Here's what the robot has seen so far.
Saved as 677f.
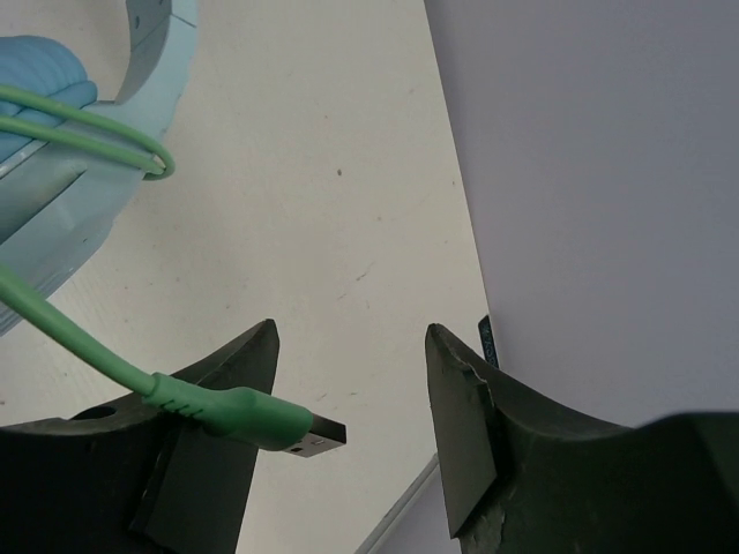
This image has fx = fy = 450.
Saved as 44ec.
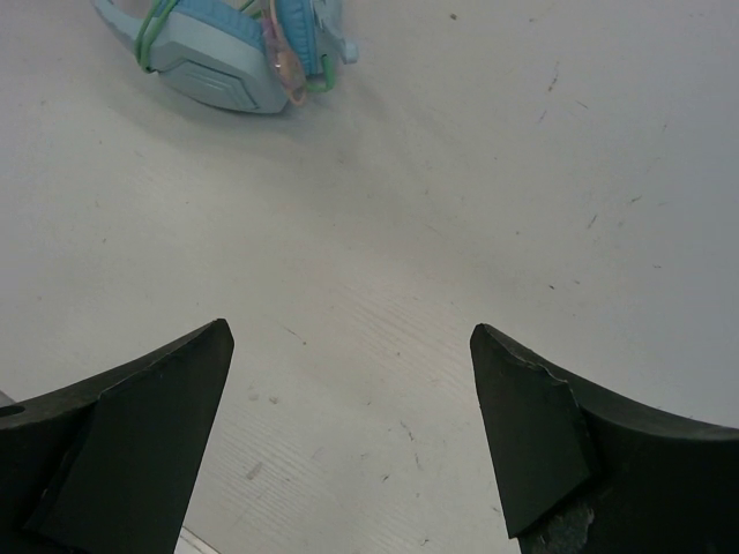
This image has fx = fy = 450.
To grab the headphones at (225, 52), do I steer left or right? left
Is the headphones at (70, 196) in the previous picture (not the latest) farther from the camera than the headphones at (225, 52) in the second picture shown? No.
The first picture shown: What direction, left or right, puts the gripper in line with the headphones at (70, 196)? left
